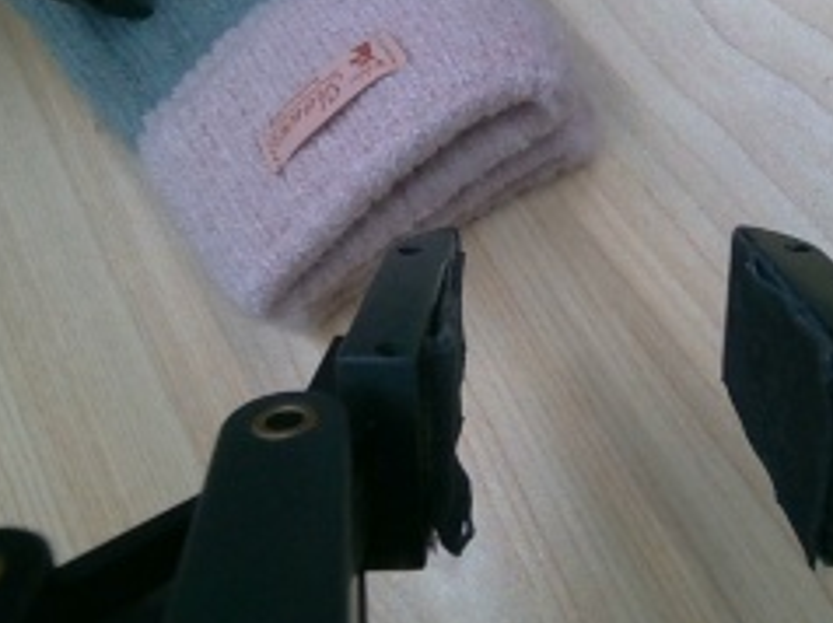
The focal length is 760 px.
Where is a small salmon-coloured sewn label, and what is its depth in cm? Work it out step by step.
Position in the image: (376, 57)
Edge pixels: (262, 154), (392, 42)
Size in pixels = √((392 - 262)² + (154 - 42)²) = 172 px
Physical size ≈ 3.4 cm
Depth = focal length × physical size / size in pixels = 760 × 3.4 / 172 = 15.0 cm
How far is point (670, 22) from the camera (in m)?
0.172
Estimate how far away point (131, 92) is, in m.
0.180
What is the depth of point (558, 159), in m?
0.162
